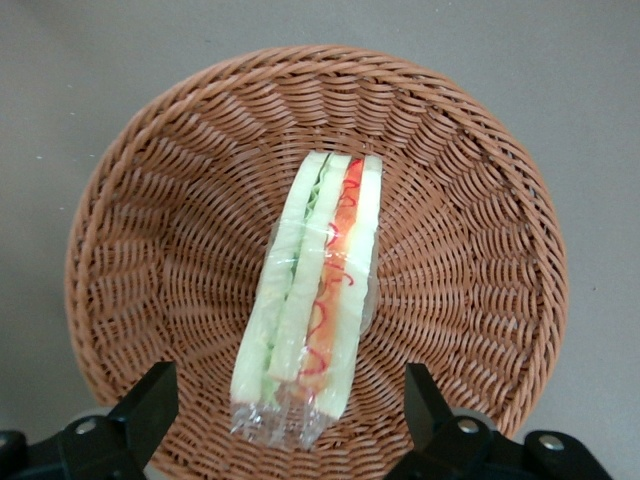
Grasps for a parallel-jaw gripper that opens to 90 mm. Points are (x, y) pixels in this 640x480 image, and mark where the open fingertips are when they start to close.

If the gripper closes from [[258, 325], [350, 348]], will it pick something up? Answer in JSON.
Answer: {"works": false, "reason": "too_narrow"}

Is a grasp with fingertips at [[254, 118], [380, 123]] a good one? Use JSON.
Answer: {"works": false, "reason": "misses"}

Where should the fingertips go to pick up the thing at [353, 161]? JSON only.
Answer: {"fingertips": [[218, 315], [389, 357]]}

